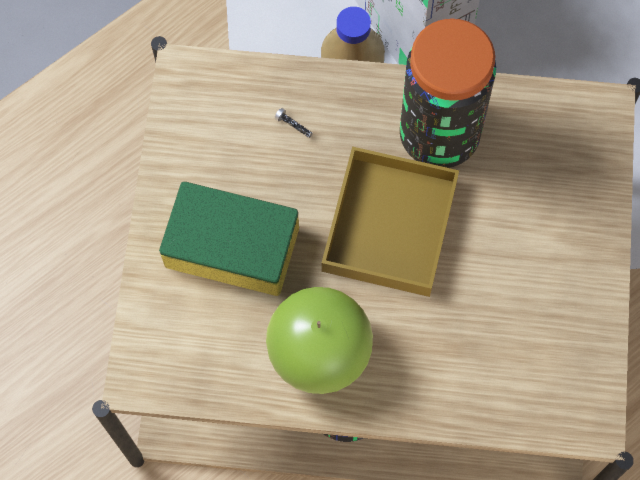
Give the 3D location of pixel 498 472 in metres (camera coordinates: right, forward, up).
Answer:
(0.160, 1.251, -0.209)

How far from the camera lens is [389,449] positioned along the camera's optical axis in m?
1.259

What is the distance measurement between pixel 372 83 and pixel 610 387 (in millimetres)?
317

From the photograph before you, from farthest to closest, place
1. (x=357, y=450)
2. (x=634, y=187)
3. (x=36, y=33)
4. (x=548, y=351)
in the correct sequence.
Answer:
(x=36, y=33) > (x=634, y=187) > (x=357, y=450) > (x=548, y=351)

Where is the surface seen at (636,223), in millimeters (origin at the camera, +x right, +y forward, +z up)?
(306, 1344, 16)

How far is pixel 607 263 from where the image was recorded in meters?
1.110

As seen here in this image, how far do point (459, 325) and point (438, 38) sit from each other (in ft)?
0.748

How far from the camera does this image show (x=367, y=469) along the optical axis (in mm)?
1253

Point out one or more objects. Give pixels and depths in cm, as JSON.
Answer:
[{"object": "tray", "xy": [390, 221], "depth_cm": 112.0}, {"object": "sponge", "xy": [230, 238], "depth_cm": 107.9}]

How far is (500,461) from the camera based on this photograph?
125.4 centimetres

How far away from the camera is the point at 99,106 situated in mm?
1392

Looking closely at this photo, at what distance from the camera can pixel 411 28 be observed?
130.4cm

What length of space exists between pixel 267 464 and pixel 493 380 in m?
0.271

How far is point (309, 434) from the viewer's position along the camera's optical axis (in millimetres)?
1264

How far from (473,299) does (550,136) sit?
156mm

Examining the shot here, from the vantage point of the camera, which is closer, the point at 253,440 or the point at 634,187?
the point at 253,440

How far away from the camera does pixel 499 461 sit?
4.115ft

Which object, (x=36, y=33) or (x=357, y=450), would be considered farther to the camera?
(x=36, y=33)
